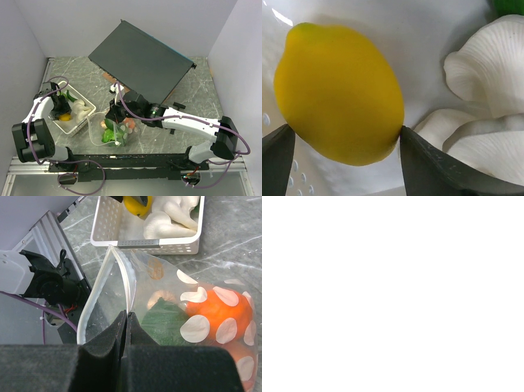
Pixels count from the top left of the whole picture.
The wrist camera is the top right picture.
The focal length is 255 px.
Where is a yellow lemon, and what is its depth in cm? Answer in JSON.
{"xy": [339, 93], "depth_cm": 12.7}
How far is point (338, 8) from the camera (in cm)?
15.2
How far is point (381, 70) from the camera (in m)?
0.132
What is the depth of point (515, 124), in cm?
12.8
